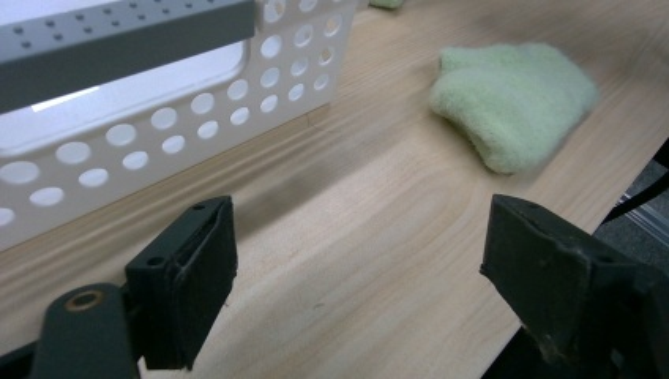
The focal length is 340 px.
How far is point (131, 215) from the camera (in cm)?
13.8
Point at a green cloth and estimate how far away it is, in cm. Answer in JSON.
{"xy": [515, 93], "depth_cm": 18.7}
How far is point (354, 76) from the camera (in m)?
0.207
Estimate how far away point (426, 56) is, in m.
0.231
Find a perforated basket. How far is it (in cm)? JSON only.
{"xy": [89, 147], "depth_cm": 11.2}
